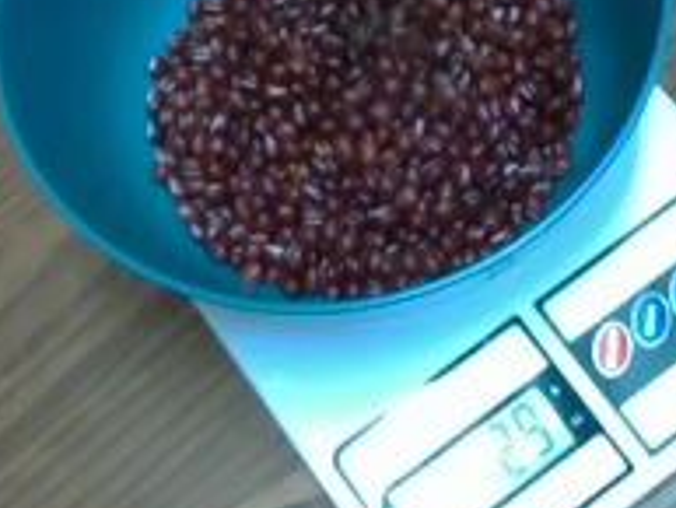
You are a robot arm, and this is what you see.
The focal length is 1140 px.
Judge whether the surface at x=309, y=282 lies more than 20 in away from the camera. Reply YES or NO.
NO
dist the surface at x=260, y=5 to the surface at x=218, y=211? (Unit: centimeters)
6.5 cm
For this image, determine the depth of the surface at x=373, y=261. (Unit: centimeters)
31.0 cm
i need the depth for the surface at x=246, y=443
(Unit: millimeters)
355 mm
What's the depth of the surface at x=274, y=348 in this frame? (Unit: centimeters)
34.0 cm
